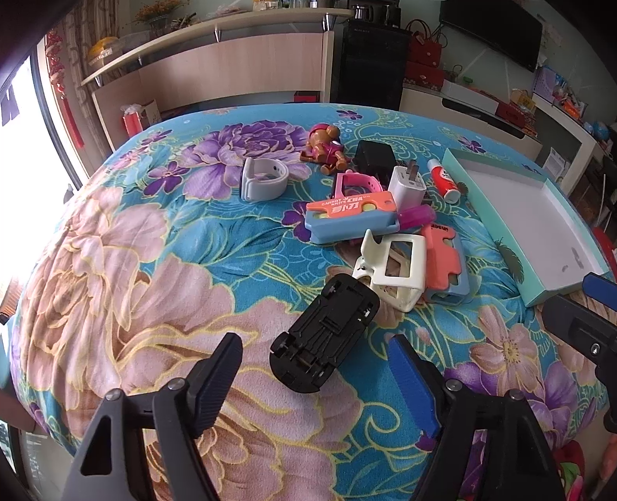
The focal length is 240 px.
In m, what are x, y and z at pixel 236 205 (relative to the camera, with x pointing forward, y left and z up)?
(0.222, 0.069, 0.045)

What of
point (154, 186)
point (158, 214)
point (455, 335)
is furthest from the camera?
point (154, 186)

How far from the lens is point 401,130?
0.349m

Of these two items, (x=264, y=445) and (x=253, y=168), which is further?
(x=253, y=168)

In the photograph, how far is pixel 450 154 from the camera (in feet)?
0.849

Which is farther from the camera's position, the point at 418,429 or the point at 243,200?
the point at 243,200

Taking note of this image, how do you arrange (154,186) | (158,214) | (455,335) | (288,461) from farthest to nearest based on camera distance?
(154,186) > (158,214) > (455,335) > (288,461)

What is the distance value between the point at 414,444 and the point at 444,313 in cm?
9.7

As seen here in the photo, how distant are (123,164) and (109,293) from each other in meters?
0.268

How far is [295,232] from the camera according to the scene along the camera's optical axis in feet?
0.643

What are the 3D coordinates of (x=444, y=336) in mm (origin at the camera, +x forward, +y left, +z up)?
(140, -96, -59)

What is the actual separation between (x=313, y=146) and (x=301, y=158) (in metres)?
0.025

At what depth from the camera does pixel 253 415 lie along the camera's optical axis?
111mm

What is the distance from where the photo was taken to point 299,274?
17.0 cm

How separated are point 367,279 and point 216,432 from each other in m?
0.145

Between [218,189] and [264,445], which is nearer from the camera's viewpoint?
[264,445]

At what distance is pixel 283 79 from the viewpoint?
1.166 m

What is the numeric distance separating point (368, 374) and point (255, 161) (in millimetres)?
224

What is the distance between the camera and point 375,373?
0.127 metres

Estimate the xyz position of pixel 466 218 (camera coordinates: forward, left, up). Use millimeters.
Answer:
(224, -177, 40)

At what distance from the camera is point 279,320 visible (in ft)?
0.486

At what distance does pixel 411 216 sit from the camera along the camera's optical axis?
0.608ft

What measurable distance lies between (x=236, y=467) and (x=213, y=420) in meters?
0.069
